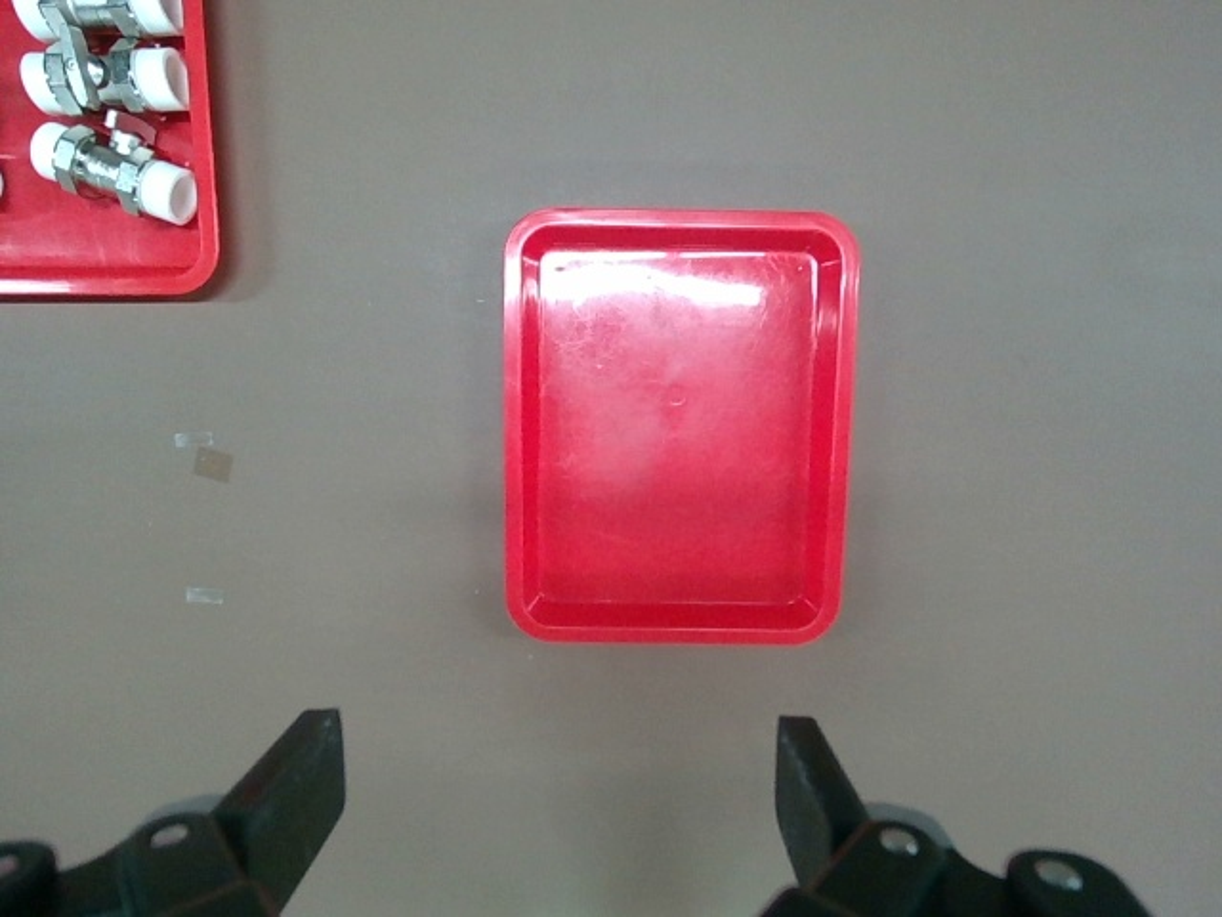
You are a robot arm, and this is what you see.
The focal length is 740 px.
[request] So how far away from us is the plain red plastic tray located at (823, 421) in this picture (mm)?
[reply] The camera is 579 mm from the plain red plastic tray located at (823, 421).
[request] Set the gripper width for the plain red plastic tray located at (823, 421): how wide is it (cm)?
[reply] It measures about 26.5 cm.
